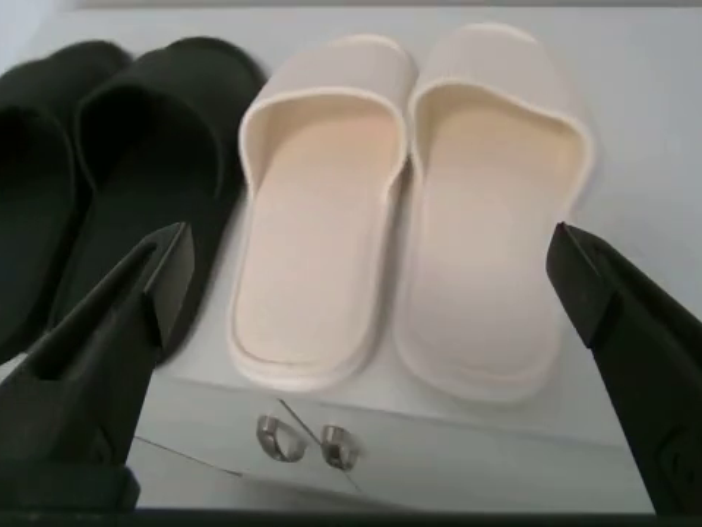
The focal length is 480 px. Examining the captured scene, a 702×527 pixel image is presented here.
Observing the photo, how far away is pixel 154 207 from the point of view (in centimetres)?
33.3

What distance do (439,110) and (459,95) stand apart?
1.7cm

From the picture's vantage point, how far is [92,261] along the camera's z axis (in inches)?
12.21

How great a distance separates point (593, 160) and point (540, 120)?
4.6 centimetres

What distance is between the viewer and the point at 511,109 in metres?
0.347

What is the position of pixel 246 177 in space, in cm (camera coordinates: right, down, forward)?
(-7.4, -6.1, 33.6)

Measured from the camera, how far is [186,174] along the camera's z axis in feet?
1.130

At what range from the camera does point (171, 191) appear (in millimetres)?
339

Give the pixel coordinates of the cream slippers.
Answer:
(478,234)

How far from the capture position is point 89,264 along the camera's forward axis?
1.014 ft

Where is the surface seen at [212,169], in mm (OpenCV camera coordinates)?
(-99, -68, 339)

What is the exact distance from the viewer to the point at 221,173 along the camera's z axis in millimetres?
332

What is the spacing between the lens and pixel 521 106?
0.311m

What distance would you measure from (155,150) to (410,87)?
0.195 m
